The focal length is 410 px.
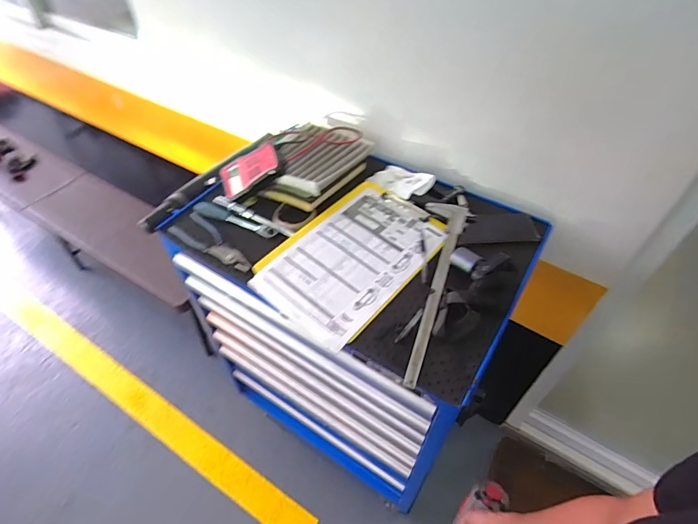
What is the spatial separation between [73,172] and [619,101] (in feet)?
6.334

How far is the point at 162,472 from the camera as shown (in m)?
1.419

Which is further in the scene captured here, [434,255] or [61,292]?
[61,292]

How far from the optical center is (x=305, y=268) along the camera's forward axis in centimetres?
75.9

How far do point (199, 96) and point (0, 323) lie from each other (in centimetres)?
134.6

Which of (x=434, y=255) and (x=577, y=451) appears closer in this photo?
(x=434, y=255)

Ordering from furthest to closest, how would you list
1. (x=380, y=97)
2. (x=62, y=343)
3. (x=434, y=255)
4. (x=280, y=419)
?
(x=62, y=343), (x=280, y=419), (x=380, y=97), (x=434, y=255)

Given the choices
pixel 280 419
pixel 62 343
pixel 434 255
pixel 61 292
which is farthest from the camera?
pixel 61 292

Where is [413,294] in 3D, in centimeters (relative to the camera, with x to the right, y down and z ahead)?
(11.5, 5.7, 73.4)

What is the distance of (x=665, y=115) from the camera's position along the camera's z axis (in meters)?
0.626

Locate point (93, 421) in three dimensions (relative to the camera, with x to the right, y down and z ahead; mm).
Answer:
(-928, 578, 1506)

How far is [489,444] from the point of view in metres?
1.412

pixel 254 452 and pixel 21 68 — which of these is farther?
pixel 21 68

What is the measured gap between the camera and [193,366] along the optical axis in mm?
1676

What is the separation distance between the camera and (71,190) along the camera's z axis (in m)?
1.705

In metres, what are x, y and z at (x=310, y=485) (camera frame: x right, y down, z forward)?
(-0.127, 0.735, 1.362)

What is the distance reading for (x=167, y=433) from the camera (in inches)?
58.98

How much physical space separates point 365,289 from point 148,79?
1.095 meters

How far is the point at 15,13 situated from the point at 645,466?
263.0 centimetres

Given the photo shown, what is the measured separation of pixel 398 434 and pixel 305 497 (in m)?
0.691

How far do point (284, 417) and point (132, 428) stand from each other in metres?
0.622

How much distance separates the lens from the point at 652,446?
1268 mm

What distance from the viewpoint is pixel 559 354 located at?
1133 millimetres
